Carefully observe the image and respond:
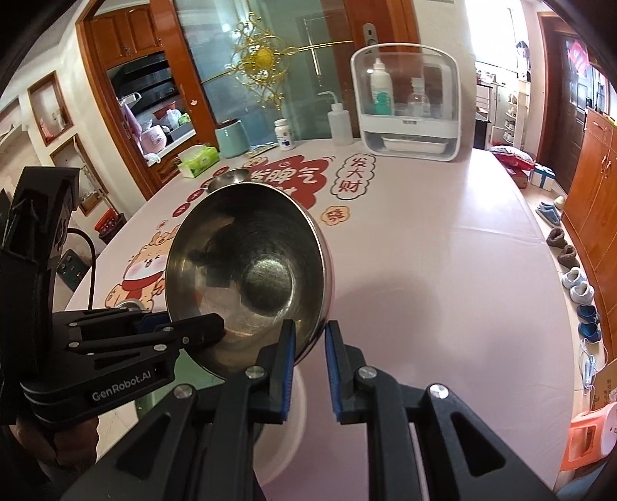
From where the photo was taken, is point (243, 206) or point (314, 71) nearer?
point (243, 206)

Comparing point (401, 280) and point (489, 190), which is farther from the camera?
point (489, 190)

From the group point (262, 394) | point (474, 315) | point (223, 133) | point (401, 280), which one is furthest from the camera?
point (223, 133)

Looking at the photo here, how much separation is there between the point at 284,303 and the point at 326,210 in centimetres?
29.0

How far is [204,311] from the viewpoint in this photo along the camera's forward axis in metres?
0.167

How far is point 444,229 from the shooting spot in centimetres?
33.6

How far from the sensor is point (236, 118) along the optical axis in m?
0.693

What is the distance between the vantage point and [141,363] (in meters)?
0.078

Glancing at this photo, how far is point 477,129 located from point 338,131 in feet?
6.412

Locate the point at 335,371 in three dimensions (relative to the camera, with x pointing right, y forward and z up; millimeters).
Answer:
(10, 82, -40)

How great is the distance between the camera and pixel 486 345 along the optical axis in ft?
0.676

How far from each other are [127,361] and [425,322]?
27.9 centimetres

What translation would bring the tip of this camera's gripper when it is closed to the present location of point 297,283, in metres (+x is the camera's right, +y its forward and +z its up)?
(-0.009, 0.035, 0.024)

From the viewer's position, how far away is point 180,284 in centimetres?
15.9

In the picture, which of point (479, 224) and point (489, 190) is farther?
point (489, 190)

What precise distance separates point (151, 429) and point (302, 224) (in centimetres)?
12.6

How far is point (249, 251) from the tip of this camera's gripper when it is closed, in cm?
8.1

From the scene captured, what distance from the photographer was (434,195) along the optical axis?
1.302ft

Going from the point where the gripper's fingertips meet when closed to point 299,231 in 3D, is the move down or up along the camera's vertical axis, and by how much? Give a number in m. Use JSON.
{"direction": "up", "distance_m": 0.058}

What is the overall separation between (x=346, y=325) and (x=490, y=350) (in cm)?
18.2

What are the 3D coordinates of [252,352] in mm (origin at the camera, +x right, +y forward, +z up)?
(-39, 151, -59)

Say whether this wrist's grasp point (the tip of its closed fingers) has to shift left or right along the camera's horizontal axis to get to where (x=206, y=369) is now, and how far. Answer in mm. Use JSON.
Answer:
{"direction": "left", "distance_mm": 66}

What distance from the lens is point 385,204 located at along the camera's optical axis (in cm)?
40.6

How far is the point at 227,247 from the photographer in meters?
0.174

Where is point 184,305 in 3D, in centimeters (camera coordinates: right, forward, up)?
(-9.4, 15.8, -3.0)

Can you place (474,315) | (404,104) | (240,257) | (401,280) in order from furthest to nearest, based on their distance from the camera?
(404,104) > (401,280) > (474,315) > (240,257)

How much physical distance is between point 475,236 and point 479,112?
2.391 meters
